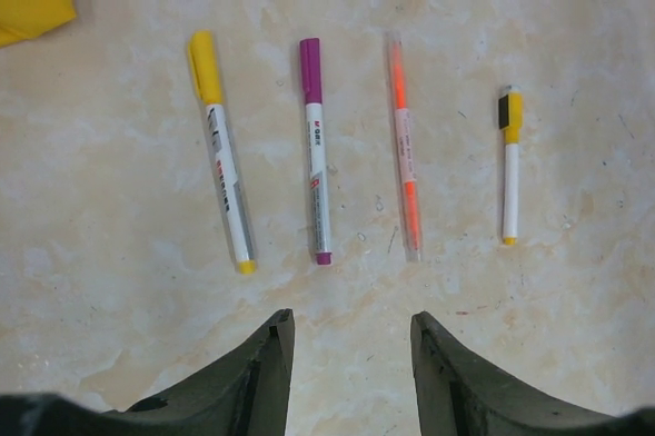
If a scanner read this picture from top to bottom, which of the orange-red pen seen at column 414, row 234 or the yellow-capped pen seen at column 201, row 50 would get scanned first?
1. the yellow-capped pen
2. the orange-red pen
1.
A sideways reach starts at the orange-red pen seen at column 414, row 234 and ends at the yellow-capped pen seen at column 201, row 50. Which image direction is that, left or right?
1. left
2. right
1.
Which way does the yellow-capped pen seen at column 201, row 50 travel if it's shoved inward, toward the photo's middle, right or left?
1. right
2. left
1.
